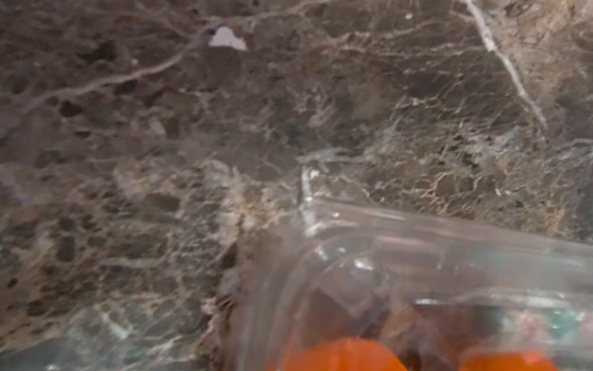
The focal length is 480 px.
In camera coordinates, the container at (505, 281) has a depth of 185 mm.
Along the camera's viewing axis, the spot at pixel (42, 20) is 130 mm out.
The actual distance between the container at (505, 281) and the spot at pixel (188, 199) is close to 125 mm.
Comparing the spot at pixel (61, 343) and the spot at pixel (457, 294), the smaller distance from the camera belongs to the spot at pixel (61, 343).
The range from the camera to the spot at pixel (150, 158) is 140 mm.
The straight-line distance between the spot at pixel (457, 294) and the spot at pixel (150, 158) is 114 mm.
